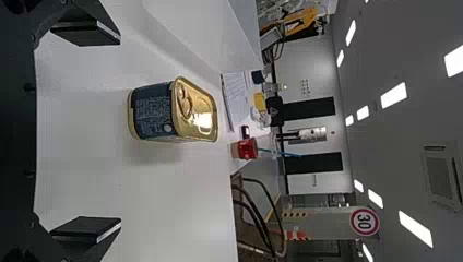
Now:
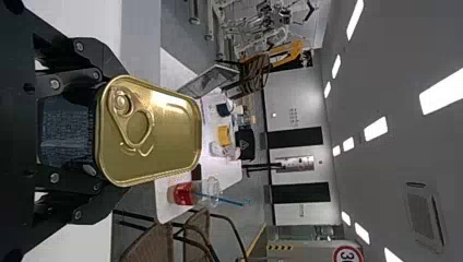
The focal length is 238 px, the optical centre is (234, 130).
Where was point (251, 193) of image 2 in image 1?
[266, 164]
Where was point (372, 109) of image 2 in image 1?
[391, 75]
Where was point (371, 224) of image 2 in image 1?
[385, 190]
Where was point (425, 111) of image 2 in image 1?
[450, 74]
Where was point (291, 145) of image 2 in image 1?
[303, 117]
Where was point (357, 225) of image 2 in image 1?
[371, 191]
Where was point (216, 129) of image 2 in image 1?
[253, 96]
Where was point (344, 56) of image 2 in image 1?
[360, 20]
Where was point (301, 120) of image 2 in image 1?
[313, 91]
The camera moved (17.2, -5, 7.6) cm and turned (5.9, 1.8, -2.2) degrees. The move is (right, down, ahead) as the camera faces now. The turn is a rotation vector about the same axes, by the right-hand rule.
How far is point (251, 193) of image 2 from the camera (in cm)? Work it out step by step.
Same point in image 1: (266, 164)
Lens distortion: small
Without the rotation = (266, 164) rotated by (-5.9, -1.8, 2.2) degrees = (257, 190)
Shift in x = 257 − 251 = 6 px, too small to triangulate
Depth ≈ 639.3 cm
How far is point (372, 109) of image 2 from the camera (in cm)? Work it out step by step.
Same point in image 1: (391, 75)
Lens distortion: small
Without the rotation = (391, 75) rotated by (-5.9, -1.8, 2.2) degrees = (379, 107)
Shift in x = 379 − 372 = 7 px, too small to triangulate
Depth ≈ 448.5 cm
